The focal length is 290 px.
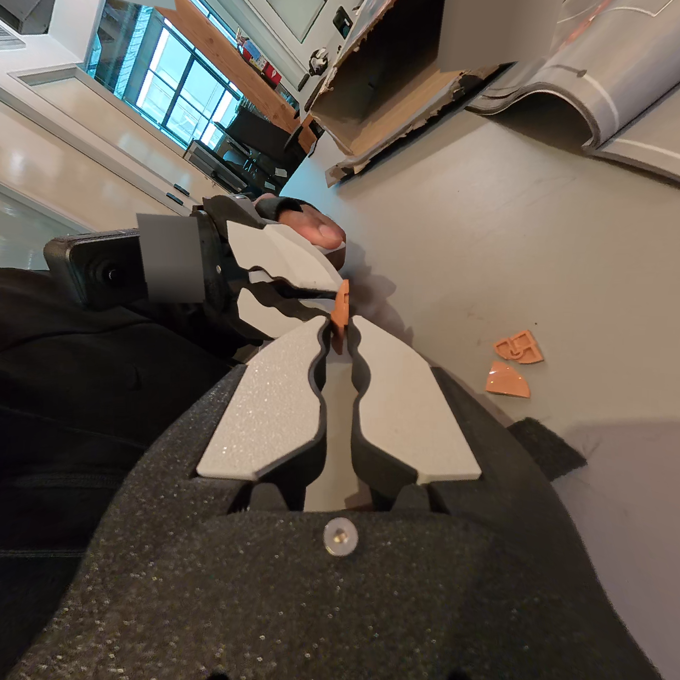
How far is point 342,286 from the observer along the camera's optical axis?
0.450 feet

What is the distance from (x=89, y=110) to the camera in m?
2.788

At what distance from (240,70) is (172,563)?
309.8 centimetres

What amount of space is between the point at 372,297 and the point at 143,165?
3.622 m

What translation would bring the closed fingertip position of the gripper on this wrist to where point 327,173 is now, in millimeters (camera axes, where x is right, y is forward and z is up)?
(-17, 231, 210)

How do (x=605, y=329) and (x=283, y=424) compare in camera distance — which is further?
(x=605, y=329)

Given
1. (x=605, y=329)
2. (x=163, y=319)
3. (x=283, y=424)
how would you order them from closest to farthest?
(x=283, y=424) → (x=605, y=329) → (x=163, y=319)

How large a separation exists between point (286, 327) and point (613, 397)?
14.8 cm

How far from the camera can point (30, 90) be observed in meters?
2.308

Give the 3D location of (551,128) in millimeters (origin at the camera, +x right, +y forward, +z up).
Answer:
(128, 172, 128)

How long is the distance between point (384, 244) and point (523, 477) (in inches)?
8.78

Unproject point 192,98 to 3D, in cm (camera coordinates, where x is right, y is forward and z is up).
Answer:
(-210.4, 406.9, 344.2)

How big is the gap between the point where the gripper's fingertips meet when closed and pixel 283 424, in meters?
0.078

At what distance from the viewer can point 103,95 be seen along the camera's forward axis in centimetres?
304.7

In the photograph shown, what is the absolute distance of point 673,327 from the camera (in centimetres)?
9.8

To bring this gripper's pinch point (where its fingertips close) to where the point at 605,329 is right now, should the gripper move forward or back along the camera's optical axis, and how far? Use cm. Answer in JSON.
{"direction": "back", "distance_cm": 3.2}

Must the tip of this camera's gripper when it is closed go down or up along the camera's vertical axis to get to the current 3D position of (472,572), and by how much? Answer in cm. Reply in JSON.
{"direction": "down", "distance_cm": 4.7}

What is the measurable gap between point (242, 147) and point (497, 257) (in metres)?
2.522

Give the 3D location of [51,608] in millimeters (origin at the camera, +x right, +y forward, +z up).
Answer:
(-155, 153, -144)

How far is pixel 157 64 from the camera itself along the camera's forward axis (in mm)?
3763

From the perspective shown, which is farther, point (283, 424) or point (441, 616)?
point (283, 424)

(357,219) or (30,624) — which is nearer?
(30,624)

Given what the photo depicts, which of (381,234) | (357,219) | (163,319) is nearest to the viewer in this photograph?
(381,234)

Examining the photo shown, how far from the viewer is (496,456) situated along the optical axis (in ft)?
0.222

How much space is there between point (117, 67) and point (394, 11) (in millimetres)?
4978

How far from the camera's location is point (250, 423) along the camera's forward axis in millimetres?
75

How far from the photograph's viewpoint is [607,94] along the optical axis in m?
0.121
